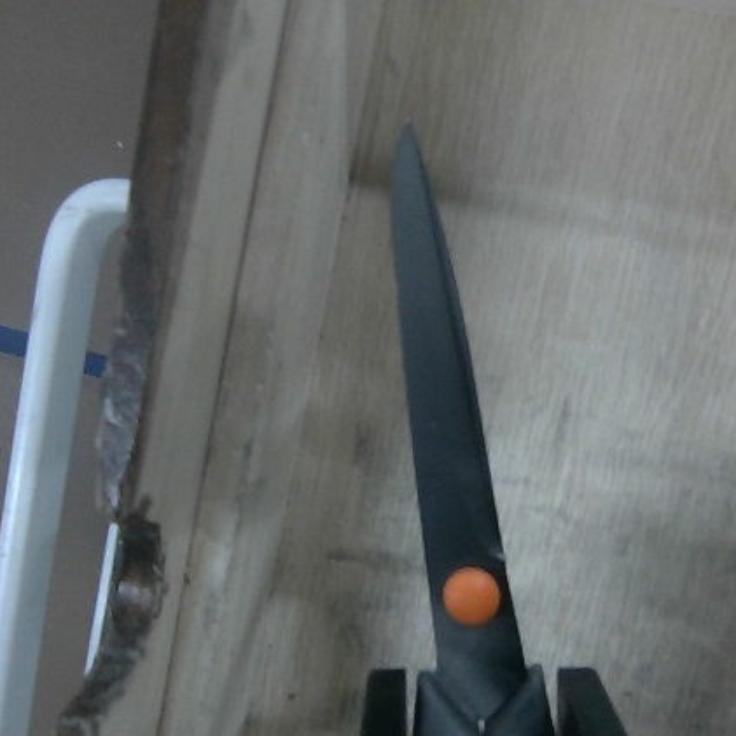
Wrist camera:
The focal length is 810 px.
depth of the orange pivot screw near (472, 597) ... 143 mm
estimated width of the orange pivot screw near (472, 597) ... 10 mm
